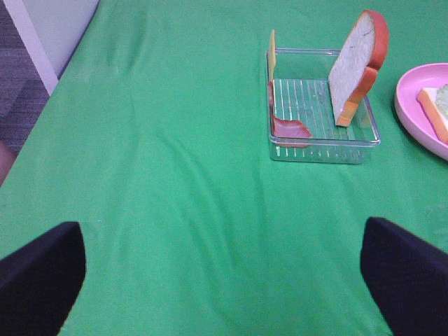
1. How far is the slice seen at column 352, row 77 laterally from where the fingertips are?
Right: 0.18 metres
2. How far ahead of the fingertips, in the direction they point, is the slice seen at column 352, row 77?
Approximately 0.36 metres
